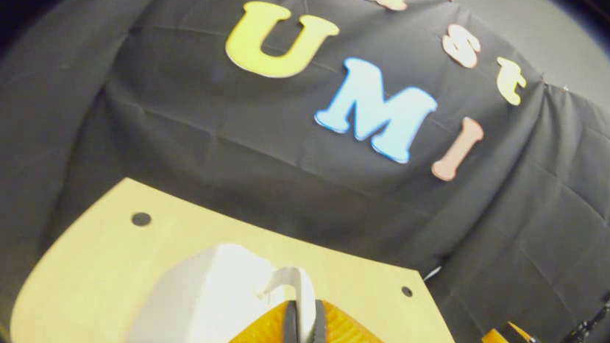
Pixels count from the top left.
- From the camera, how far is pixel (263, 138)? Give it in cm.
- ~86.1 cm.
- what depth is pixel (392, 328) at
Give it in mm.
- ~536 mm.
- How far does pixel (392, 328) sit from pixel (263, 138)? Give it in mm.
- ~871 mm.
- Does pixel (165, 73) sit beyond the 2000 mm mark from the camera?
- No.
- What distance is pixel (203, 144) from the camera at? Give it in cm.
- ~86.0 cm.
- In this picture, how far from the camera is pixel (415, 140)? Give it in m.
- ~0.868 m.
